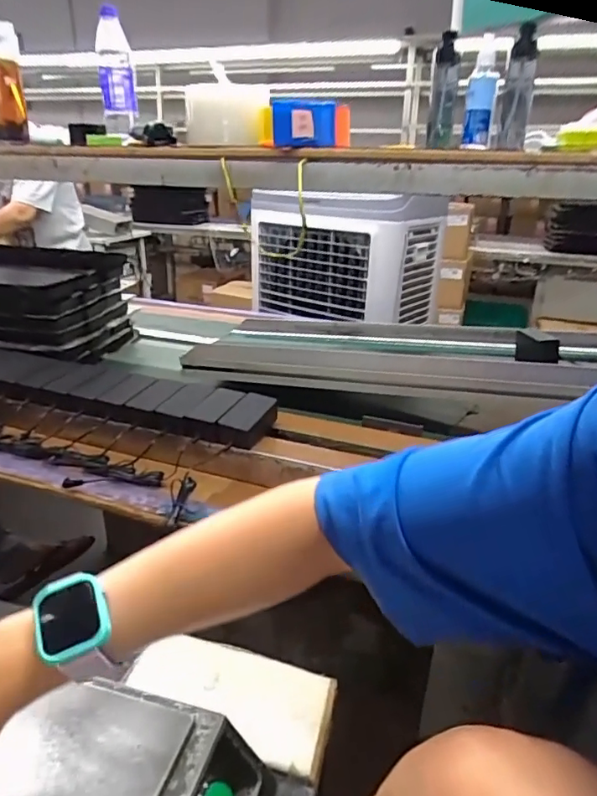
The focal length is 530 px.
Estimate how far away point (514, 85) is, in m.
0.642
